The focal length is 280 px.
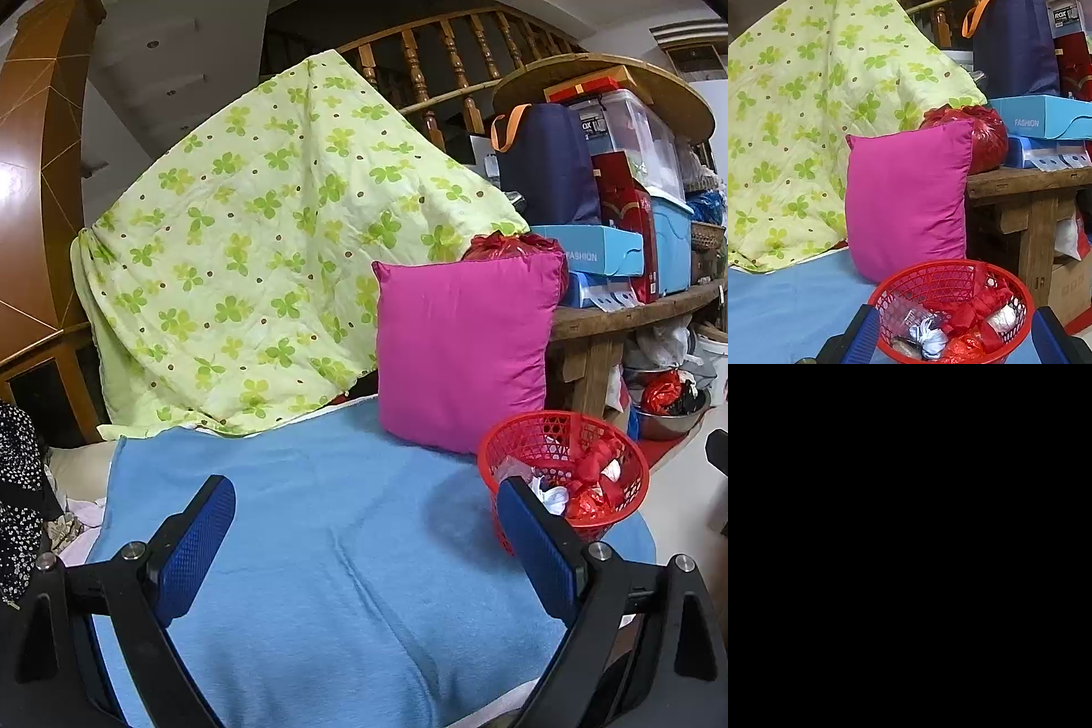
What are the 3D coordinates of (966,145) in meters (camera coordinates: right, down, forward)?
(0.099, -0.065, 0.492)

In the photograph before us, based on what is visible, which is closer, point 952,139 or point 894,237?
point 952,139

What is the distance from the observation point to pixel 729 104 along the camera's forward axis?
107.7 cm

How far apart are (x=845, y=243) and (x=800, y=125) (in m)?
0.555

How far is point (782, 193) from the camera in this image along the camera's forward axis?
1135 mm

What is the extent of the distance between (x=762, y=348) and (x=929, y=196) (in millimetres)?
490

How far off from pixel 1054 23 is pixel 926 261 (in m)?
0.986

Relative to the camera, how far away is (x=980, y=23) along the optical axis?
762mm

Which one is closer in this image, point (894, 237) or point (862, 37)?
point (894, 237)

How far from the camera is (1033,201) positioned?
2.127 feet

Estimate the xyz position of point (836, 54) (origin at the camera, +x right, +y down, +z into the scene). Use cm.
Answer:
(-29.8, -51.0, 101.2)

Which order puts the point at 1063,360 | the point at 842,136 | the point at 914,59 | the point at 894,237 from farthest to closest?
the point at 842,136, the point at 914,59, the point at 894,237, the point at 1063,360

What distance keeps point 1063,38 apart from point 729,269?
131.2 centimetres

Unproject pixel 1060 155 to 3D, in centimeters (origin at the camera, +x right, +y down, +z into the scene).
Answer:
(39.7, -8.4, 68.4)

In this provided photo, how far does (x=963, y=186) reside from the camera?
508 mm

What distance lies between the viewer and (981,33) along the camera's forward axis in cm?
78.3

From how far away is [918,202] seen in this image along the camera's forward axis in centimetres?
52.8

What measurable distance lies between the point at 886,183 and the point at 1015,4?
0.627 metres

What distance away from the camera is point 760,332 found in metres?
0.538

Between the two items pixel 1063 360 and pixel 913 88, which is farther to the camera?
pixel 913 88

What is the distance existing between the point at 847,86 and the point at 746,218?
65.9 cm

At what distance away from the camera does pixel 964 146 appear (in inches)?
19.38

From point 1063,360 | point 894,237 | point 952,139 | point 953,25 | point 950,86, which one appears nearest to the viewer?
point 1063,360
